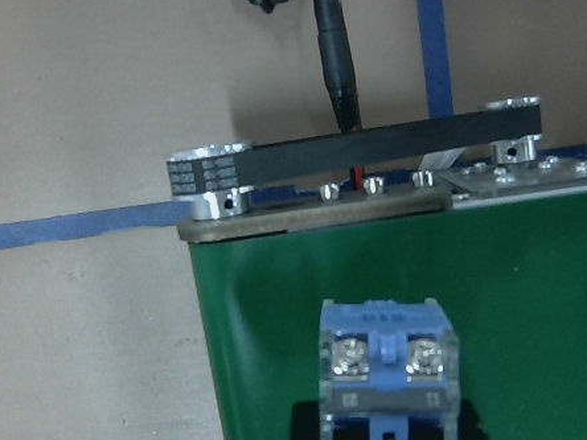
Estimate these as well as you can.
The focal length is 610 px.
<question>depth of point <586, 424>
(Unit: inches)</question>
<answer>Point <586, 424> sits about 7.4 in away.</answer>
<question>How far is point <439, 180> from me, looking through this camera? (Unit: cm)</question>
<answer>It's roughly 18.7 cm from the lens.</answer>
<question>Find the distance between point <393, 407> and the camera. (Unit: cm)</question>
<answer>12.5 cm or so.</answer>
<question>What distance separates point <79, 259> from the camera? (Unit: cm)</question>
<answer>About 25.6 cm from the camera.</answer>
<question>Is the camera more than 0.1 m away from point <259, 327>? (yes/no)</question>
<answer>yes</answer>
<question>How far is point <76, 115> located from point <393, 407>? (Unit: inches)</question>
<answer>Close to 7.0 in.</answer>
